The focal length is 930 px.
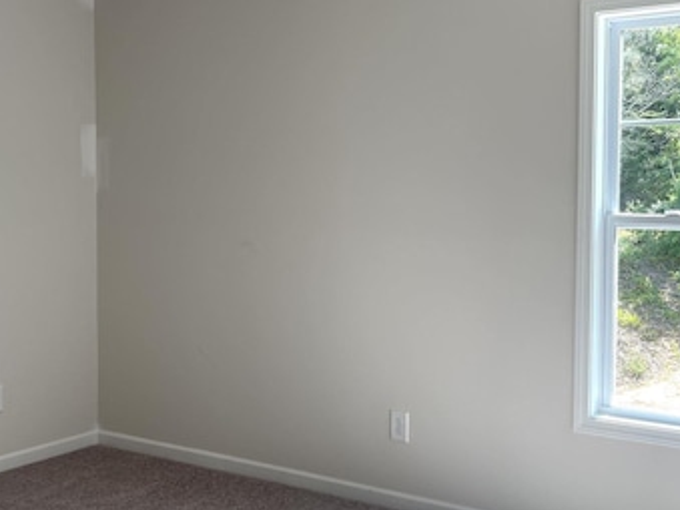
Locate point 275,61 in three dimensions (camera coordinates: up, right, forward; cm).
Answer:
(89, -30, 424)

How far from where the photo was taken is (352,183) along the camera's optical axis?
160 inches

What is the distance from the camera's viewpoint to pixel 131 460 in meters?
4.66

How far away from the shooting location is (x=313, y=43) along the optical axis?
4.12 metres

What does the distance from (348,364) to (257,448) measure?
68 cm

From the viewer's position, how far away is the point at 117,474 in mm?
4423

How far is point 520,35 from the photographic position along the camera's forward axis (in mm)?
3603

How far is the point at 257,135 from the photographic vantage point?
171 inches

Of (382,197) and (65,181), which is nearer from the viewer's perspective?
(382,197)

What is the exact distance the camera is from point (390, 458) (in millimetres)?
4016

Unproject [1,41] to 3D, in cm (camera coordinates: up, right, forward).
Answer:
(103, -164, 434)

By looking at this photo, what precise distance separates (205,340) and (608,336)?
76.7 inches

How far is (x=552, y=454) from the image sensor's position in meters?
3.63

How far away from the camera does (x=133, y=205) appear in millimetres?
4768

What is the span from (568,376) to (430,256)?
72cm

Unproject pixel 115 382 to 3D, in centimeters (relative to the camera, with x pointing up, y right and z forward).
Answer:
(-68, -120, 490)

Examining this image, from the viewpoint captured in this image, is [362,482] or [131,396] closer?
[362,482]

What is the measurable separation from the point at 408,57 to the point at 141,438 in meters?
2.41

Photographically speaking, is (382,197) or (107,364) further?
(107,364)

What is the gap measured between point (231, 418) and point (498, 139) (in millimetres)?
1877

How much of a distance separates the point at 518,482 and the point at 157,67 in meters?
2.62
